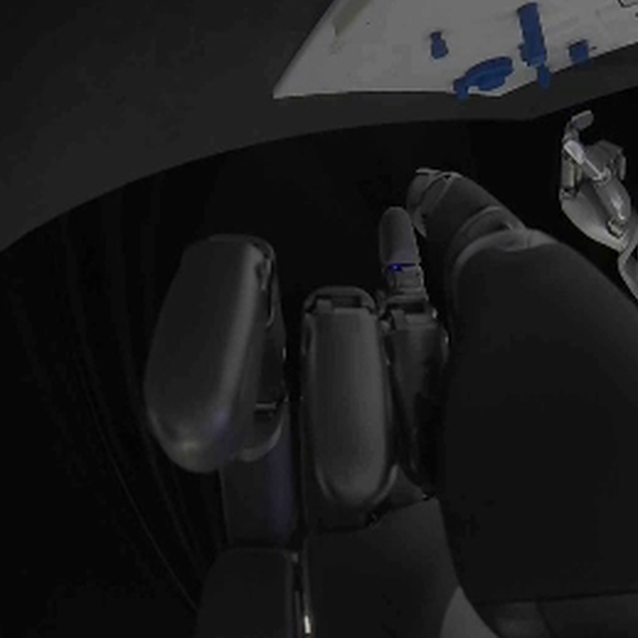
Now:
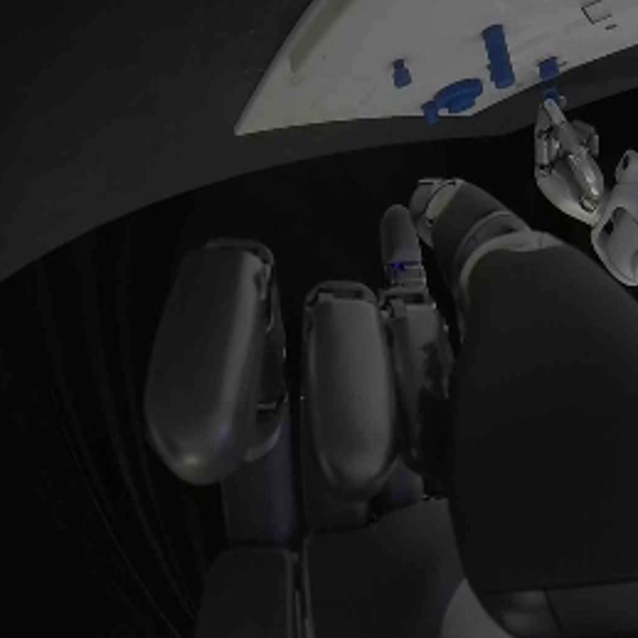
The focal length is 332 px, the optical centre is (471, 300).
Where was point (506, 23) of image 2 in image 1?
[541, 2]
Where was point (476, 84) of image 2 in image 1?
[507, 64]
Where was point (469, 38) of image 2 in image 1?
[505, 14]
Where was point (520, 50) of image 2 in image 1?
[554, 31]
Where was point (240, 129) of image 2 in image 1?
[278, 92]
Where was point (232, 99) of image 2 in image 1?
[274, 61]
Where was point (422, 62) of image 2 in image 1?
[458, 35]
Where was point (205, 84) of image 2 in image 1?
[250, 44]
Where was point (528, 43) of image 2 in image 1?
[561, 24]
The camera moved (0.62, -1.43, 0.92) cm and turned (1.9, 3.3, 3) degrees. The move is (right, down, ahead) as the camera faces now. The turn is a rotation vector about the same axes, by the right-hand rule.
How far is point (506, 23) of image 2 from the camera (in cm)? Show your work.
Same point in image 1: (541, 2)
Lens distortion: too large to triangulate
Depth ~ 20.7 cm
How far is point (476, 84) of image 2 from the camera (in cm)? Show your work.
Same point in image 1: (507, 64)
Lens distortion: too large to triangulate
Depth ~ 35.5 cm
